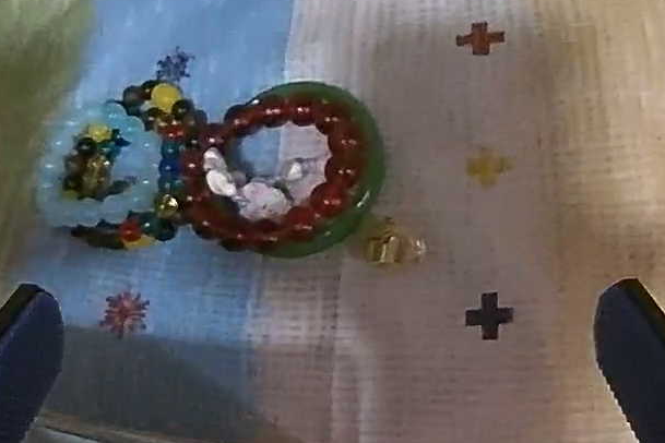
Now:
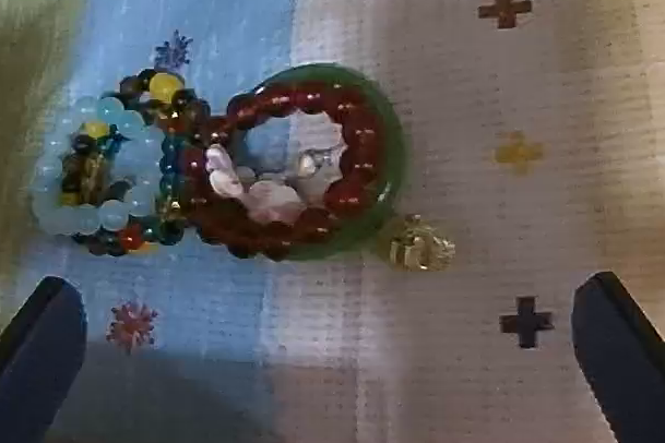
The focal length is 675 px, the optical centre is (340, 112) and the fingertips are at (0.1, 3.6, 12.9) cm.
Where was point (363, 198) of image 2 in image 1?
[345, 201]
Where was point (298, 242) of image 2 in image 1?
[284, 239]
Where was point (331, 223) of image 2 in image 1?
[315, 221]
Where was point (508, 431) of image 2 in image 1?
[470, 414]
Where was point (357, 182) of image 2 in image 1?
[340, 186]
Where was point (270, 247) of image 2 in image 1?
[258, 241]
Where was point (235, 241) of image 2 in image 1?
[226, 236]
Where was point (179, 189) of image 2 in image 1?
[176, 188]
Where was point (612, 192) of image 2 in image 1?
[570, 202]
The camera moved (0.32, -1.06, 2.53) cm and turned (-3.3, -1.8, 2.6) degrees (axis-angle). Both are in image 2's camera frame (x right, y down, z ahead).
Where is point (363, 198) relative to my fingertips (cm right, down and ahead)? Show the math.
In image 1: (345, 201)
Lens distortion: small
With the camera's turn undone = (345, 201) rotated by (3.3, 1.8, -2.6) degrees = (369, 161)
Disparity in y = 161 - 198 = -37 px
Pixels from centre = 161 - 112 = 49 px
Depth = (focal length × move down - pixels from centre × move ahead) / disparity = (675 × (-1.06) - 49 × 2.53) / (-37) = (-715.5 - 123.97) / (-37) = -839.47 / (-37) = 22.7 cm
Right of the camera = (x - centre x) × depth / focal length = (363 - 340) × 22.7 / 675 = 0.8 cm
Down from the camera = (y - centre y) × depth / focal length = (198 - 112) × 22.7 / 675 = 2.9 cm
Offset = (right, down, depth) - fingertips = (0.8, 2.9, 22.7) - (0.1, 3.6, 12.9) = (0.7, -0.7, 9.8) cm
If I closed now, would that point be between the fingertips? no
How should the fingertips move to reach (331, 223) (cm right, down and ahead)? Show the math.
In image 1: (315, 221)
Lens distortion: small
With the camera's turn undone = (315, 221) rotated by (3.3, 1.8, -2.6) degrees = (340, 182)
Disparity in y = 182 - 223 = -41 px
Pixels from centre = 182 - 112 = 70 px
Depth = (focal length × move down - pixels from centre × move ahead) / disparity = (675 × (-1.06) - 70 × 2.53) / (-41) = (-715.5 - 177.1) / (-41) = -892.6 / (-41) = 21.8 cm
Right of the camera = (x - centre x) × depth / focal length = (331 - 340) × 21.8 / 675 = -0.3 cm
Down from the camera = (y - centre y) × depth / focal length = (223 - 112) × 21.8 / 675 = 3.6 cm
Offset = (right, down, depth) - fingertips = (-0.3, 3.6, 21.8) - (0.1, 3.6, 12.9) = (-0.4, 0.0, 8.9) cm
If I closed now, would that point be between the fingertips? no
